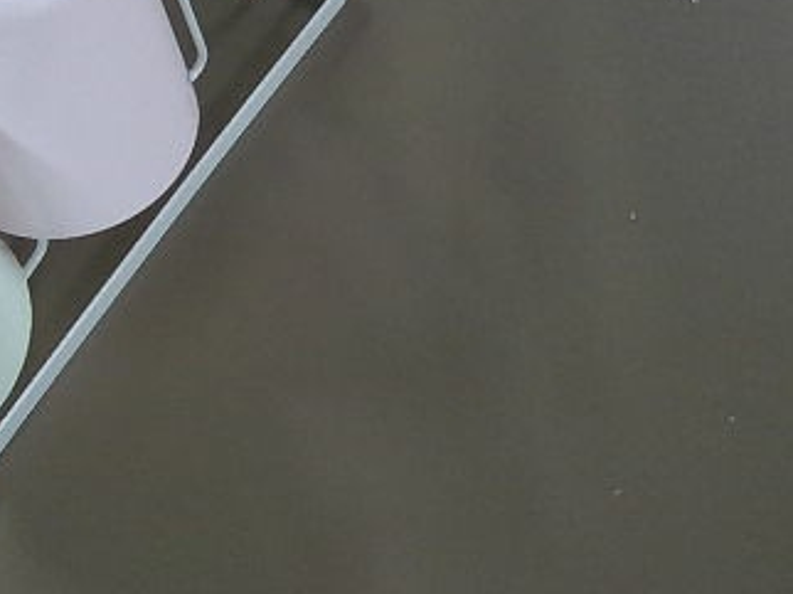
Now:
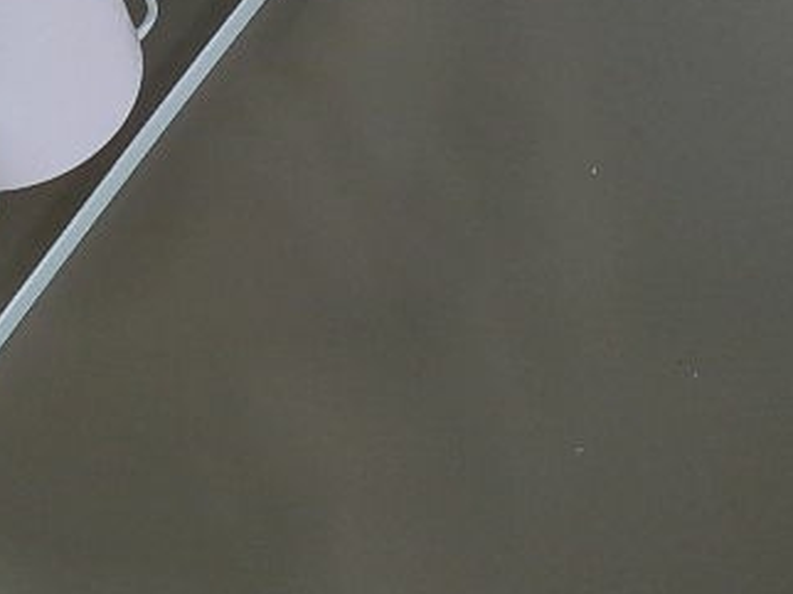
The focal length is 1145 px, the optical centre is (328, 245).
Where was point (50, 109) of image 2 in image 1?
[113, 163]
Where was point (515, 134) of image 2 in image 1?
[555, 179]
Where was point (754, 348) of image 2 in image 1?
[790, 394]
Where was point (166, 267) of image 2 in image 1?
[213, 306]
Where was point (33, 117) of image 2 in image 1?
[96, 170]
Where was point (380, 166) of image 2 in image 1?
[422, 209]
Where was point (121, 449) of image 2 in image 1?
[169, 484]
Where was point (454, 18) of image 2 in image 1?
[495, 64]
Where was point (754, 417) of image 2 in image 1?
[789, 462]
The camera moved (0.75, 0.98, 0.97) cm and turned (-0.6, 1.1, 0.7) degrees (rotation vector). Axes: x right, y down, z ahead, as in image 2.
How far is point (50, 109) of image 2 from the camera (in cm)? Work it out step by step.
Same point in image 1: (113, 163)
Lens distortion: small
Without the rotation = (113, 163) rotated by (0.6, -1.1, -0.7) degrees = (89, 153)
Disparity in y = 153 - 109 = 44 px
Pixels from centre = 153 - 245 = -92 px
Depth = (focal length * move down - pixels from centre * move ahead) / disparity = (1145 * 0.98 - (-92) * 0.97) / 44 = (1122.1 - (-89.24)) / 44 = 1211.34 / 44 = 27.5 cm
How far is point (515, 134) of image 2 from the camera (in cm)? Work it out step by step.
Same point in image 1: (555, 179)
Lens distortion: small
Without the rotation = (555, 179) rotated by (0.6, -1.1, -0.7) degrees = (531, 165)
Disparity in y = 165 - 134 = 31 px
Pixels from centre = 165 - 245 = -80 px
Depth = (focal length * move down - pixels from centre * move ahead) / disparity = (1145 * 0.98 - (-80) * 0.97) / 31 = (1122.1 - (-77.6)) / 31 = 1199.7 / 31 = 38.7 cm
